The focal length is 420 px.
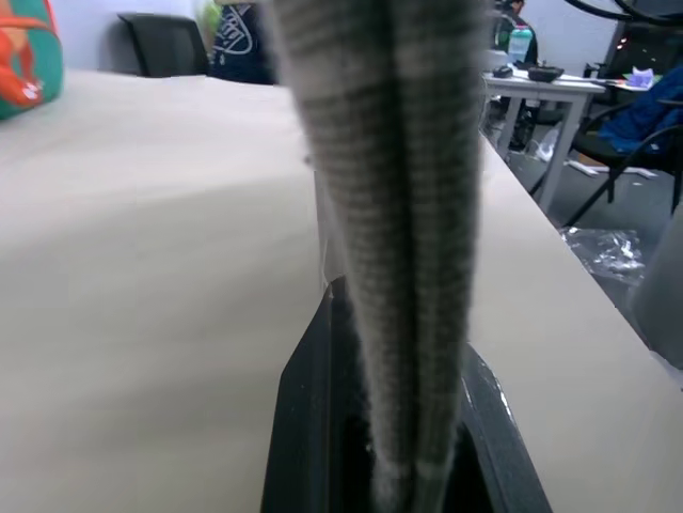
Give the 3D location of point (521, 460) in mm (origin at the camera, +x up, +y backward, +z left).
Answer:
(-29, -60, -26)

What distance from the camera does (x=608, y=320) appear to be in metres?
0.190

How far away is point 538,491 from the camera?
0.056m

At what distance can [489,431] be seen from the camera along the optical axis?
0.062 m

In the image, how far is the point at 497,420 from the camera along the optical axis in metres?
0.064

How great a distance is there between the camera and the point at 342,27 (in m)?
0.054

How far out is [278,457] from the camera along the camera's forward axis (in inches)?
2.29

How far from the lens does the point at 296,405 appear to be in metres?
0.063

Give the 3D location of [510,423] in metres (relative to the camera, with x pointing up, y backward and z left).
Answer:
(-0.026, -0.064, -0.026)

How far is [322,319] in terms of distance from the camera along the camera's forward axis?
74 millimetres

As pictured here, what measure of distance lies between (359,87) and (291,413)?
4.7 cm

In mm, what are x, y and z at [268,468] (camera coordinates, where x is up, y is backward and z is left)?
(-29, -57, 10)

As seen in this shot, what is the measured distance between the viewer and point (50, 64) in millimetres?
437
